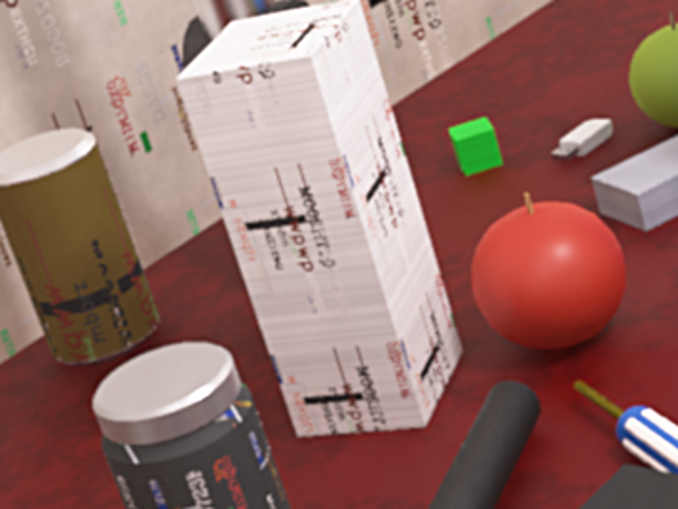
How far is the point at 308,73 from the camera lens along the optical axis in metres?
0.796

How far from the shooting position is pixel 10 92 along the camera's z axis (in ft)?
3.759

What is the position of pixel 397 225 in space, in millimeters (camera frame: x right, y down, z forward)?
(27, -14, 862)

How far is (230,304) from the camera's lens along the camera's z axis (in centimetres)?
105.8

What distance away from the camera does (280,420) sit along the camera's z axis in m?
0.912

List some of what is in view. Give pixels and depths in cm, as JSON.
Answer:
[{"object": "plug", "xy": [583, 139], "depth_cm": 110.6}, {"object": "cube", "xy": [475, 147], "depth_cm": 112.7}, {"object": "screwdriver", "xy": [661, 441], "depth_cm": 76.0}]

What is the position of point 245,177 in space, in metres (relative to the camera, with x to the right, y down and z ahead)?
(-0.042, -0.035, 0.830)

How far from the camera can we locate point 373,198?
0.838 m

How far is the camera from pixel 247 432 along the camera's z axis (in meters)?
0.729

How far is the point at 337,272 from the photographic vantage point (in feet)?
2.753

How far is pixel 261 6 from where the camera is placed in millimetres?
990
